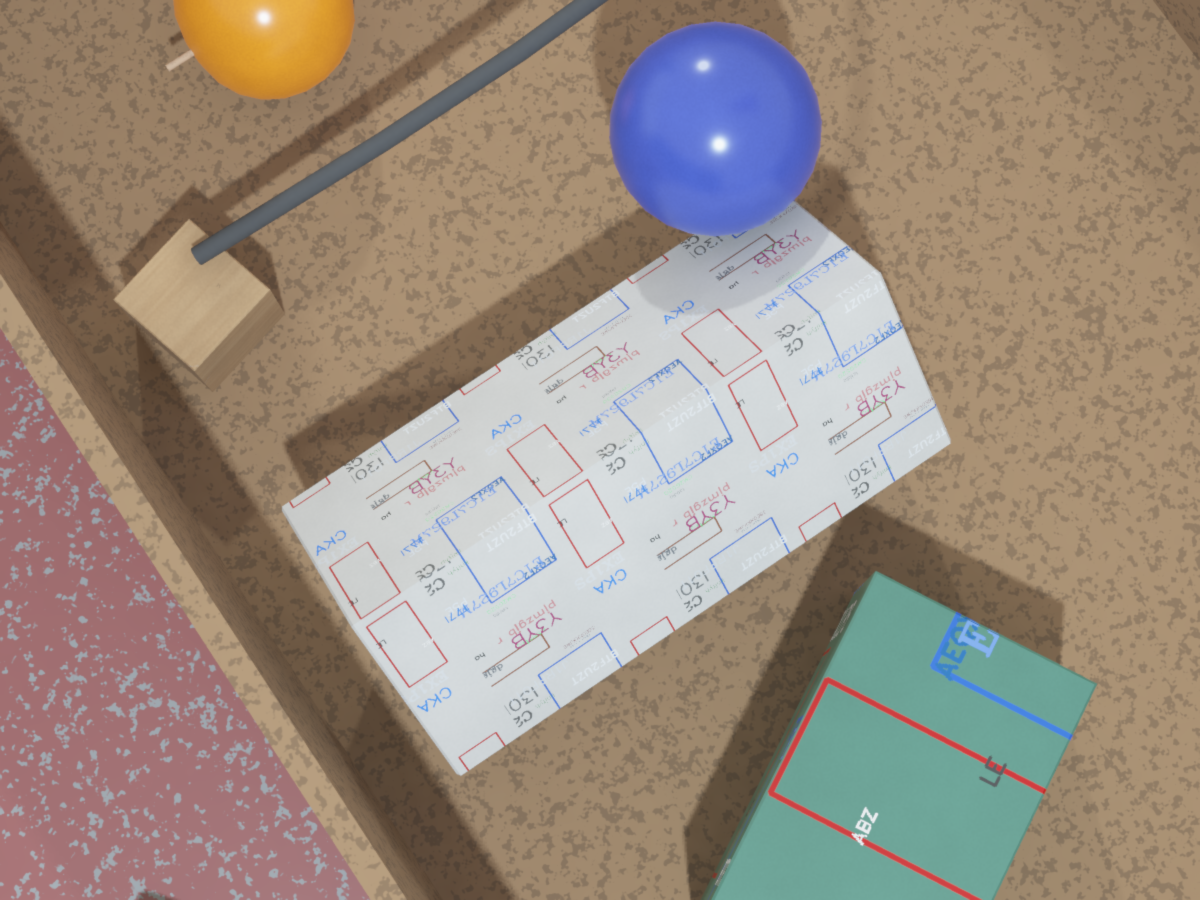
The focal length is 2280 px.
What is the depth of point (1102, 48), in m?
0.809
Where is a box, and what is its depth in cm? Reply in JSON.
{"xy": [619, 476], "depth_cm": 68.7}
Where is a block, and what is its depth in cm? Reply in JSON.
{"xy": [200, 307], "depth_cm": 75.6}
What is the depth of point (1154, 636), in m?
0.774
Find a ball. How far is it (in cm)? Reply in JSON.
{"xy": [715, 129], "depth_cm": 68.5}
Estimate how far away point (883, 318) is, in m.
0.700
